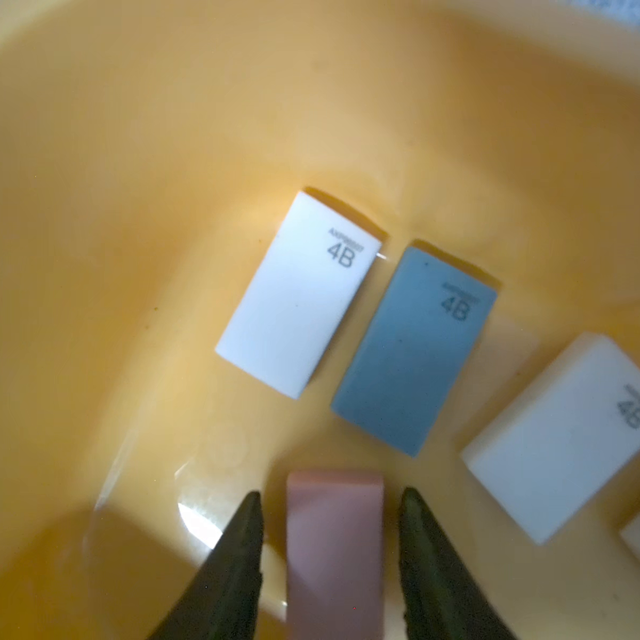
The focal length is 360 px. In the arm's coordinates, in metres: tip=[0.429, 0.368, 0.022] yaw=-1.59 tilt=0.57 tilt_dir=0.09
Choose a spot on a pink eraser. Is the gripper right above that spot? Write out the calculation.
Pink eraser: pixel (335, 501)
Spot straight below the gripper: (333, 516)
Gap right in the image ≈ 0.001 m
Gap up in the image ≈ 0.006 m
Image right, in the arm's axes = (cos(yaw), sin(yaw)) = (cos(-1.59), sin(-1.59)) = (-0.019, -1.000)
Image up, in the arm's axes = (-sin(yaw), cos(yaw)) = (1.000, -0.019)
Move = gap right × image right + gap up × image up = 0.001 × (-0.019, -1.000) + 0.006 × (1.000, -0.019) = (0.006, -0.001) m
New position = tip + move = (0.429, 0.368) + (0.006, -0.001) = (0.435, 0.367) m
Length of the move = √(0.006² + (-0.001)²) = 0.006 m
Lined up (within 0.02 m)? 0.006 < 0.02, so yes
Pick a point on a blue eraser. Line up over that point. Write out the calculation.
Blue eraser: pixel (424, 329)
Spot straight below the gripper: (333, 516)
Gap right in the image ≈ 0.023 m
Gap up in the image ≈ 0.045 m
Image right, in the arm's axes = (cos(yaw), sin(yaw)) = (cos(-1.59), sin(-1.59)) = (-0.019, -1.000)
Image up, in the arm's axes = (-sin(yaw), cos(yaw)) = (1.000, -0.019)
Move = gap right × image right + gap up × image up = 0.023 × (-0.019, -1.000) + 0.045 × (1.000, -0.019) = (0.045, -0.024) m
New position = tip + move = (0.429, 0.368) + (0.045, -0.024) = (0.474, 0.344) m
Length of the move = √(0.045² + (-0.024)²) = 0.051 m
Lined up before the move (within 0.02 m)? 0.051 ≥ 0.02, so no
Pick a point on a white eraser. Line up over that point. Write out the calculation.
White eraser: pixel (587, 414)
Spot straight below the gripper: (333, 516)
Gap right in the image ≈ 0.060 m
Gap up in the image ≈ 0.027 m
Image right, in the arm's axes = (cos(yaw), sin(yaw)) = (cos(-1.59), sin(-1.59)) = (-0.019, -1.000)
Image up, in the arm's axes = (-sin(yaw), cos(yaw)) = (1.000, -0.019)
Move = gap right × image right + gap up × image up = 0.060 × (-0.019, -1.000) + 0.027 × (1.000, -0.019) = (0.026, -0.061) m
New position = tip + move = (0.429, 0.368) + (0.026, -0.061) = (0.455, 0.307) m
Length of the move = √(0.026² + (-0.061)²) = 0.066 m
Lined up before the move (within 0.02 m)? 0.066 ≥ 0.02, so no
